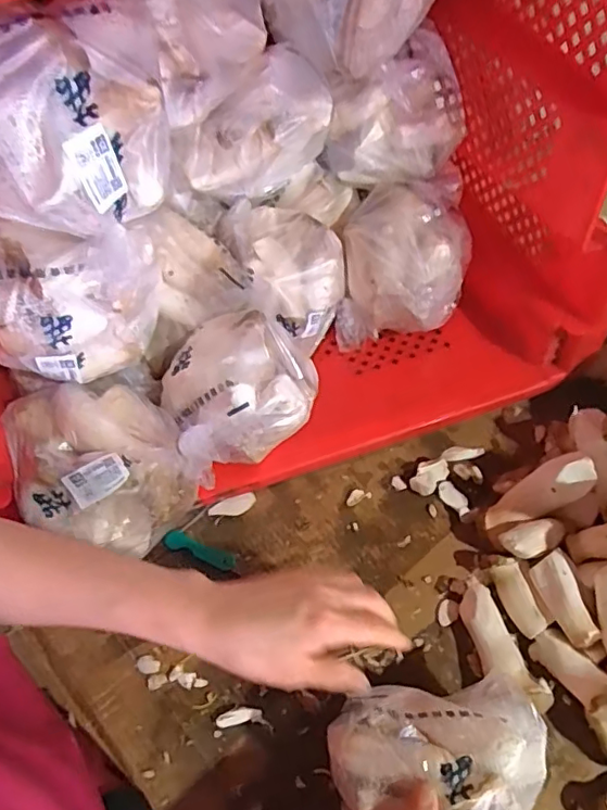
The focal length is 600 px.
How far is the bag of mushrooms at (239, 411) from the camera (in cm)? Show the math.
Endpoints: (180, 452), (313, 363)
Actual span: about 14.7 cm
Apparent span = sqrt((313 - 180)^2 + (452 - 363)^2) = 160 px
Distance = focal length * actual span / apparent span = 600 * 14.7 / 160 = 55.1 cm
